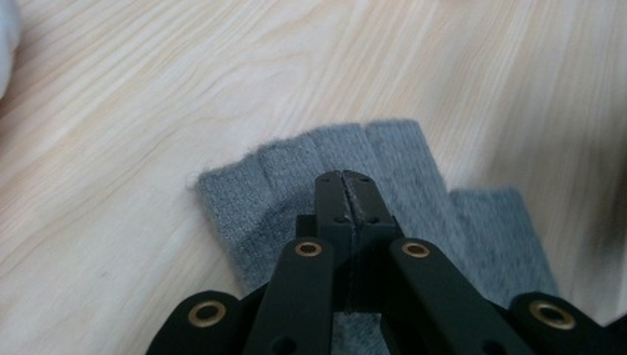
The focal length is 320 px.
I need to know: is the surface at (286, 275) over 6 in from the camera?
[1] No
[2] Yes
[1] No

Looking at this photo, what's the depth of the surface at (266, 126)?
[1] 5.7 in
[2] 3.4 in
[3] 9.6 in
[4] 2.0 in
[1] 5.7 in

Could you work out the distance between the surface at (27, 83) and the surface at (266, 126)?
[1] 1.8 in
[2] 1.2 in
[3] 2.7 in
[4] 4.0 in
[4] 4.0 in

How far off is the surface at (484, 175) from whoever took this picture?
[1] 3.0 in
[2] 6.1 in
[2] 6.1 in

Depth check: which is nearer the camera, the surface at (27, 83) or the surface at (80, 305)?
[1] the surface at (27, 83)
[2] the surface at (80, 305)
[2] the surface at (80, 305)

